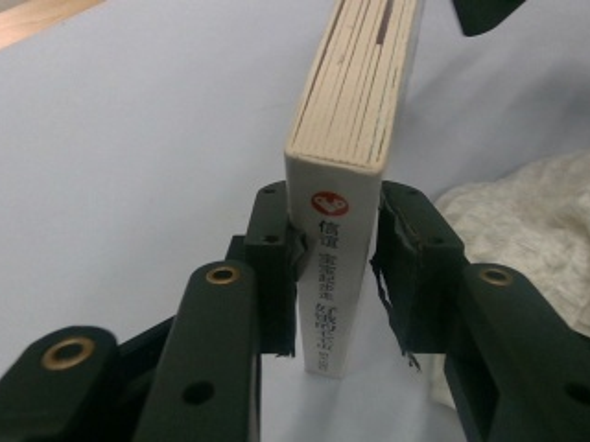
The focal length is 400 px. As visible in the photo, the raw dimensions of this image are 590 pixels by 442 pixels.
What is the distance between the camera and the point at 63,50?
30.4 cm

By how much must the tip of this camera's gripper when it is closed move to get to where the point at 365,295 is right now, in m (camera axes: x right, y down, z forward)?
(0.019, 0.033, 0.075)

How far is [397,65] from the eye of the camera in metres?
0.079

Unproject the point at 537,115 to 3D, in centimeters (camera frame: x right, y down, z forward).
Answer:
(15.8, -6.9, 25.2)

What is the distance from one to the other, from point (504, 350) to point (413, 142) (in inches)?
7.84

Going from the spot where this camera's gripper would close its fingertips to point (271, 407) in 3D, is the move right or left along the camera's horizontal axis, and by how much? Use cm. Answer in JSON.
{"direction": "left", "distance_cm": 2.4}

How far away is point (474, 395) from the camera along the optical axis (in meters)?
0.069

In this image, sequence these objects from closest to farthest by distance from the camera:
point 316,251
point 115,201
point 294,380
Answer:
point 316,251
point 294,380
point 115,201

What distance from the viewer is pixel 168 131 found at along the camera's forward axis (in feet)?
0.824

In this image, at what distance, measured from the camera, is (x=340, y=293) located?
3.94 inches

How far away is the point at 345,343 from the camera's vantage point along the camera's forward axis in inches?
5.11

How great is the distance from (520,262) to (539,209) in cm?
5.8

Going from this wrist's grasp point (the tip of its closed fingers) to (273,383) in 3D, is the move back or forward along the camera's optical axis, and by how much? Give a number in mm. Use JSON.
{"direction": "forward", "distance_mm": 54}

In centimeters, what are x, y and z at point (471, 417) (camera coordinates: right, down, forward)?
(3.1, 3.4, 6.8)

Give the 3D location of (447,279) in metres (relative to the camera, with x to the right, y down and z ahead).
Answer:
(0.031, 0.012, 0.080)

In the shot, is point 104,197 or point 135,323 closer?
point 135,323

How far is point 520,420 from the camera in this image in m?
0.052

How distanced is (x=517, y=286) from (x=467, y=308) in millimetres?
10

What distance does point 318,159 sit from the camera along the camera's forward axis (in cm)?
7.1

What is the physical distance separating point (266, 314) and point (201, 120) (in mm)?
198

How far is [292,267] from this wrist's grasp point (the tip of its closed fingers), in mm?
31

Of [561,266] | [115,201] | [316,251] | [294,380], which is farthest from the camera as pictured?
[115,201]

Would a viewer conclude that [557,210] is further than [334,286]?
Yes

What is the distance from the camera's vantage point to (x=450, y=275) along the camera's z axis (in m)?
0.080

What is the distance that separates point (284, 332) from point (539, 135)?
0.232 m

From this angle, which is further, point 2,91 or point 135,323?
point 2,91
